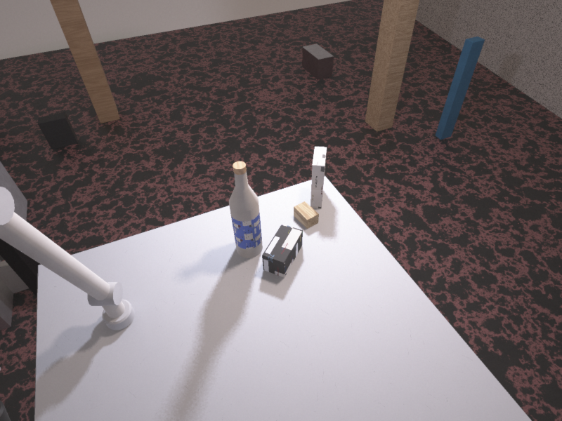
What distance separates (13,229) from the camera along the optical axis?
0.544m

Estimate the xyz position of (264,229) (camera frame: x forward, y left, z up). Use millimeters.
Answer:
(1134, 50, -58)

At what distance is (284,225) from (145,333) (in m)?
0.449

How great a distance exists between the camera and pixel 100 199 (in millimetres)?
2527

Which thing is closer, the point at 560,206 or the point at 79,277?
the point at 79,277

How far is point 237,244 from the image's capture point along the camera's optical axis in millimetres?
1039

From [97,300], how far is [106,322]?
8.8 centimetres

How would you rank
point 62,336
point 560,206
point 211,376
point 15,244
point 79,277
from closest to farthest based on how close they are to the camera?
point 15,244, point 79,277, point 211,376, point 62,336, point 560,206

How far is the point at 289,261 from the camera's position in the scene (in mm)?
1001

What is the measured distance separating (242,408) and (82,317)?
0.467m

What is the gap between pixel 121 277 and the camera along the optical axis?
3.346ft

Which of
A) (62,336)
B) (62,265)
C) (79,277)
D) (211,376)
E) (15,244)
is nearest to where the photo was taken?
(15,244)

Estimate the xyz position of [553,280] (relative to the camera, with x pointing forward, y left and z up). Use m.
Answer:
(1.996, -1.454, -0.373)

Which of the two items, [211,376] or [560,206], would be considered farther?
[560,206]

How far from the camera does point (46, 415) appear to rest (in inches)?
30.59

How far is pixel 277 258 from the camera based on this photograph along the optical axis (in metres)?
0.972

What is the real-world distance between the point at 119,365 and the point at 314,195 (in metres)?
0.688

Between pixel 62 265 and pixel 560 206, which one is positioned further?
pixel 560 206

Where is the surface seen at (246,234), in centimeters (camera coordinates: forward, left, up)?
(98.8, 9.0, -6.4)

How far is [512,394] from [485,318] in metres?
0.359

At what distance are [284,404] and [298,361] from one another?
0.095 m

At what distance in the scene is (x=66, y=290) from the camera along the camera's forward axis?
39.09 inches

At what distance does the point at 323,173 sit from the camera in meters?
1.092
